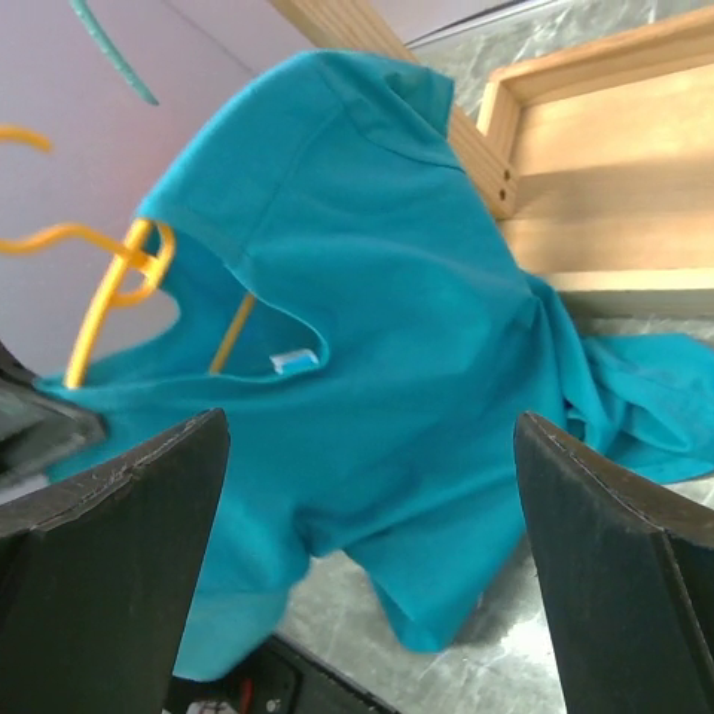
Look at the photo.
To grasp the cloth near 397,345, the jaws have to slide right.
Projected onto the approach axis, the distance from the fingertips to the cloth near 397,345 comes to 6.2 in.
